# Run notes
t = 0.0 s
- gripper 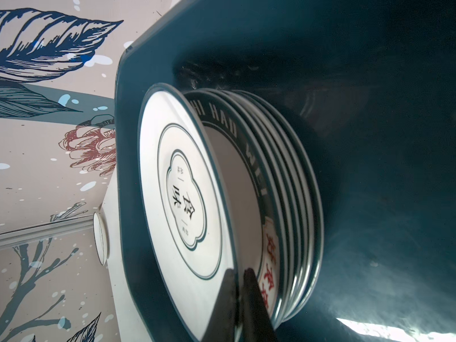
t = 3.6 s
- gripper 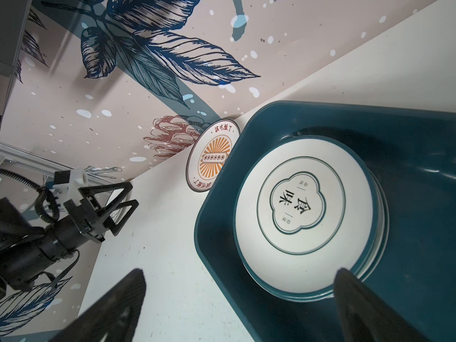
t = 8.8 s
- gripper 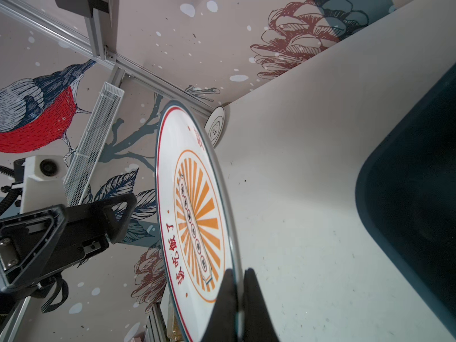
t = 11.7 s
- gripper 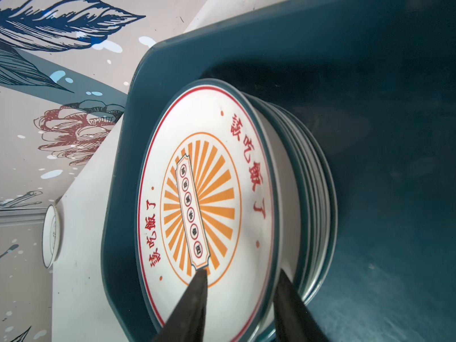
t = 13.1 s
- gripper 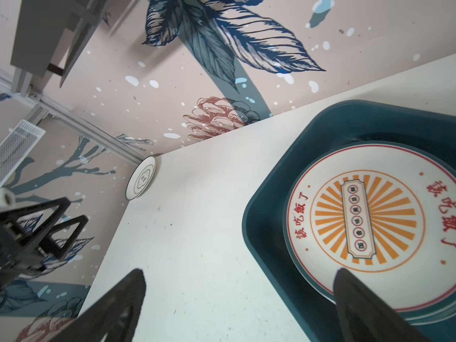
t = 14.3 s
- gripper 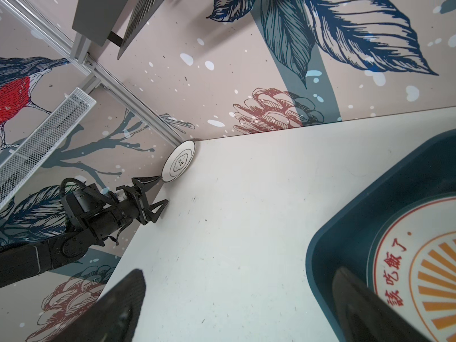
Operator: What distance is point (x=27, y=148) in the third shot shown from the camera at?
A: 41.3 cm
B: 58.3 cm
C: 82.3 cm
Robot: B
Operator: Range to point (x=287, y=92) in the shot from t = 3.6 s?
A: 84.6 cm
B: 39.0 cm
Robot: B
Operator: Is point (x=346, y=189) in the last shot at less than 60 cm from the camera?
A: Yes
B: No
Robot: A
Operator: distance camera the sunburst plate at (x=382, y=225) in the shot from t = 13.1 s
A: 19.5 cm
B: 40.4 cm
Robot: A
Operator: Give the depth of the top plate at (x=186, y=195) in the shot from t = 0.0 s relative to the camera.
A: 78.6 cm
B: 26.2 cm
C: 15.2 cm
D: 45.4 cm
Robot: C
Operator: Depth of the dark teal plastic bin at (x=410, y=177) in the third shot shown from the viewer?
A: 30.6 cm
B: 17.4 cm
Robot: B
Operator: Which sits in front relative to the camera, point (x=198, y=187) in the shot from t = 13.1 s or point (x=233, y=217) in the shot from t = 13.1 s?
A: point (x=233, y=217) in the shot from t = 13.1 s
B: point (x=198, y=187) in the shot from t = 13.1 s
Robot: A
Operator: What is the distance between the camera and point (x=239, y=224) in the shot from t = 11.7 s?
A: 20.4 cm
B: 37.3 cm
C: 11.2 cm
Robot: C
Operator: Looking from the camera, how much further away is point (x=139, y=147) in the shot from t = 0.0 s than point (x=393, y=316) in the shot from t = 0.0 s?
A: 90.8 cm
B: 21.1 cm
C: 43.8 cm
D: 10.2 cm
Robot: D
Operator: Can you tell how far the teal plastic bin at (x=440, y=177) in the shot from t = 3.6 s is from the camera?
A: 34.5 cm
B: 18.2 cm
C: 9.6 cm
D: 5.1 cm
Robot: B
